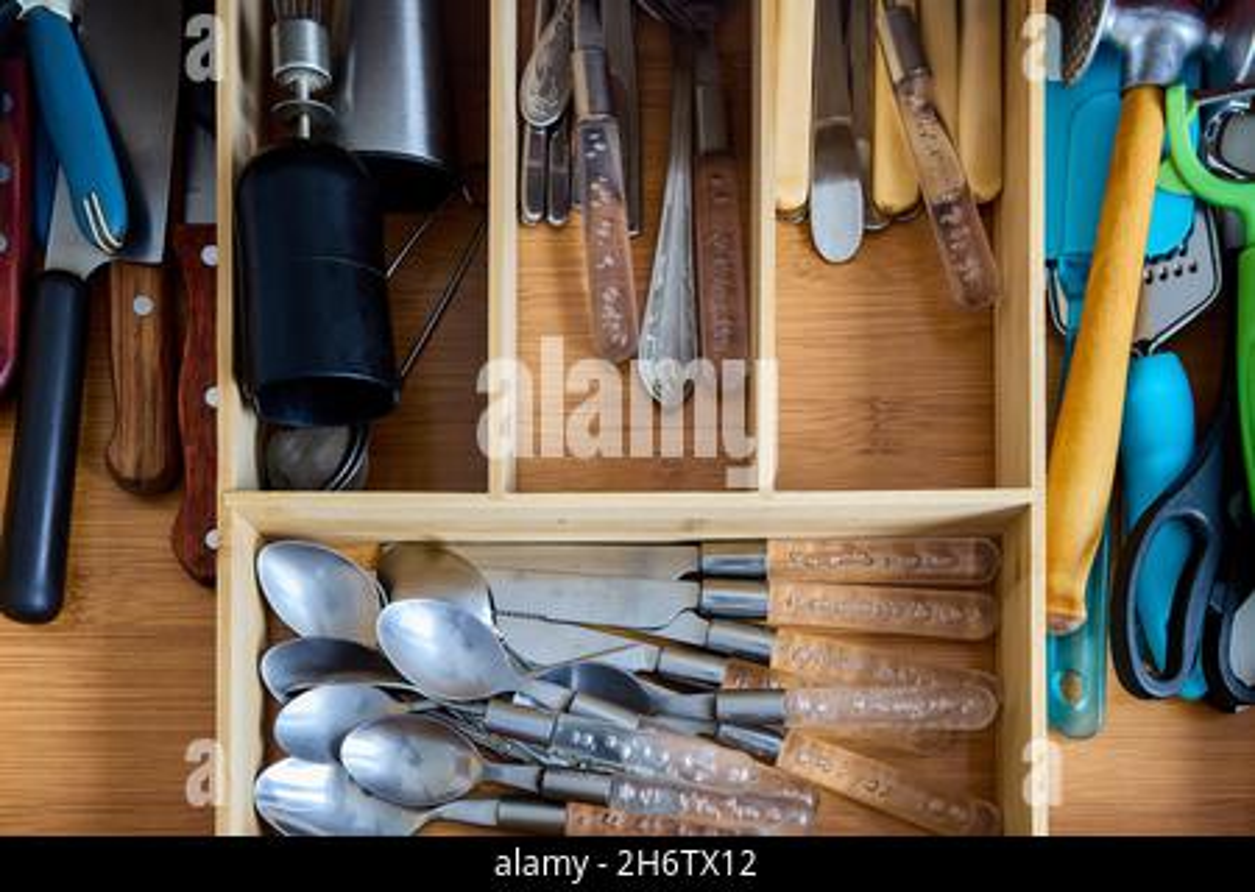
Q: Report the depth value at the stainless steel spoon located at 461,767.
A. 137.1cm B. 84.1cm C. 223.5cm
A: B
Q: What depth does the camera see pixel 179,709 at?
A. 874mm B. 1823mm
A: A
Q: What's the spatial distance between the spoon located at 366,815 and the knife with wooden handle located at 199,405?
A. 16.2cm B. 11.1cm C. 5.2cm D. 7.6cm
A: A
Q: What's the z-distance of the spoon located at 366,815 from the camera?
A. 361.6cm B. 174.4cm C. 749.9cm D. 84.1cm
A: D
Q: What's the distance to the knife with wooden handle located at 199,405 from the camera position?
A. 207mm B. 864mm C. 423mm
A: B
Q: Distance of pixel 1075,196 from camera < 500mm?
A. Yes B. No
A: B
